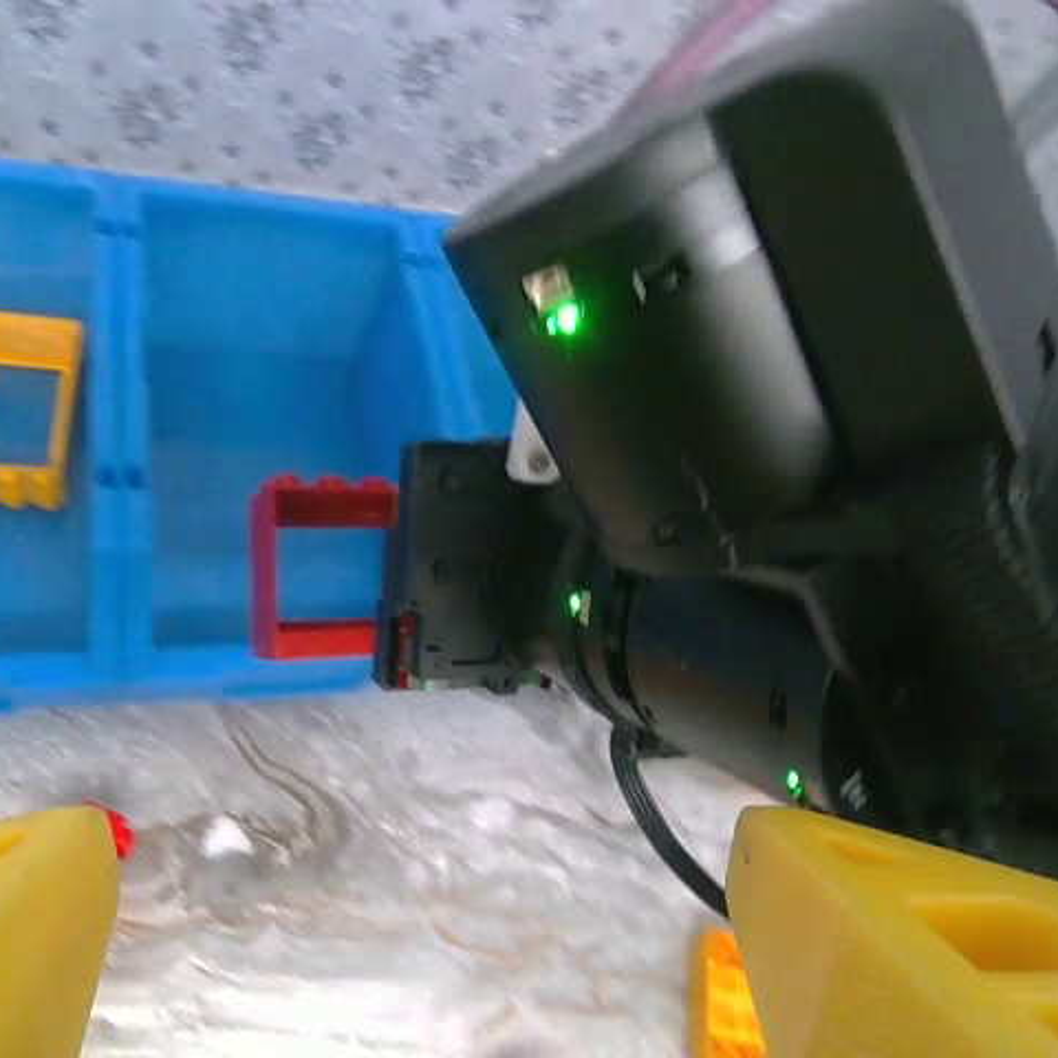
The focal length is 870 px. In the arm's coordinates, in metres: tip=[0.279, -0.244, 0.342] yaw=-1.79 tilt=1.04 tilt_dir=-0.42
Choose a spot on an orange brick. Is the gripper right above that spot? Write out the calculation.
Orange brick: at (719, 992)
Where the gripper would land: (167, 1008)
Error right in the image ≈ 0.254 m
Error up in the image ≈ 0.009 m
Image right, in the arm's axes = (cos(yaw), sin(yaw)) = (cos(-1.79), sin(-1.79)) = (-0.217, -0.976)
Image up, in the arm's axes = (-sin(yaw), cos(yaw)) = (0.976, -0.217)
Move = error right * image right + error up * image up = 0.254 * (-0.217, -0.976) + 0.009 * (0.976, -0.217) = (-0.046, -0.250) m
New position = tip + move = (0.279, -0.244) + (-0.046, -0.250) = (0.233, -0.494) m
Length of the move = sqrt((-0.046)^2 + (-0.250)^2) = 0.254 m
Lined up (within 0.02 m)? 0.254 >= 0.02, so no
